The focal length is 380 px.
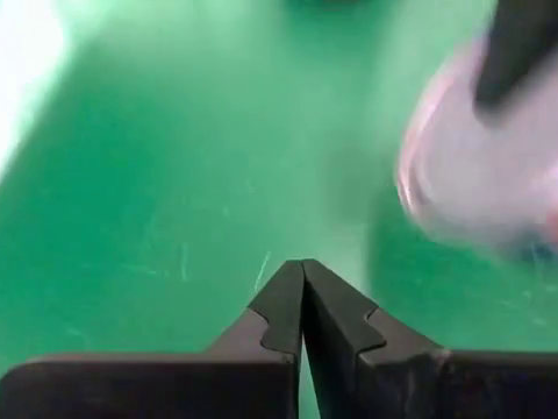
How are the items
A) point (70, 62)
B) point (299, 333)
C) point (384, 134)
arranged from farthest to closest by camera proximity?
point (70, 62) → point (384, 134) → point (299, 333)

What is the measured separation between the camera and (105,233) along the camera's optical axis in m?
0.189

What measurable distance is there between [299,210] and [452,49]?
0.461ft

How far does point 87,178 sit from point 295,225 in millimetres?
119

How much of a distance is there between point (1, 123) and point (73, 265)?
0.119 m

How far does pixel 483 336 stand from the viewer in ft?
0.506

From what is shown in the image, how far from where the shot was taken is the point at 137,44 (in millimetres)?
253

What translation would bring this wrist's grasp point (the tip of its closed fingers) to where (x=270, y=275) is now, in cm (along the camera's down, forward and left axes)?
(1.0, 6.4, 1.2)

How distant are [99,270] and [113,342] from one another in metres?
0.037

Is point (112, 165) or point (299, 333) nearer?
point (299, 333)

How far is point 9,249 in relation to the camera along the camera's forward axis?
0.620 ft

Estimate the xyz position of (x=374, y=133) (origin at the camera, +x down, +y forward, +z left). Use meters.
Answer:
(-0.041, 0.205, -0.052)

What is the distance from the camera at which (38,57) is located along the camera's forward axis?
256 mm

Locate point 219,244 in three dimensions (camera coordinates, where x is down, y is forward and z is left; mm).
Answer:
(17, 182, 29)

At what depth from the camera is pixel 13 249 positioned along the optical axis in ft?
0.619

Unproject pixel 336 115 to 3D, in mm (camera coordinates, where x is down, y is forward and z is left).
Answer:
(-52, 212, -32)

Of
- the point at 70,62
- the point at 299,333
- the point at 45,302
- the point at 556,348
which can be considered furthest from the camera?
the point at 70,62

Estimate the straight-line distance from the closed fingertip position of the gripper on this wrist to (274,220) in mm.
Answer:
78

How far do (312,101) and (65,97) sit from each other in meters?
0.157

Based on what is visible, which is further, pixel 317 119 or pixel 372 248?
pixel 317 119

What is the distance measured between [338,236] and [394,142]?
0.205 feet

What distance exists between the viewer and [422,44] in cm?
23.1

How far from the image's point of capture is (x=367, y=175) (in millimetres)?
193

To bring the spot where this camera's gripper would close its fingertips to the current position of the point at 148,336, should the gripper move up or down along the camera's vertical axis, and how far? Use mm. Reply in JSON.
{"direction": "down", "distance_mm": 36}

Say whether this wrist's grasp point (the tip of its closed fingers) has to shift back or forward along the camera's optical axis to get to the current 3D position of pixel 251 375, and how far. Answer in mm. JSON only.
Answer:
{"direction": "back", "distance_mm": 76}

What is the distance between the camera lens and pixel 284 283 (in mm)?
86

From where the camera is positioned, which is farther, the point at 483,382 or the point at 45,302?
the point at 45,302
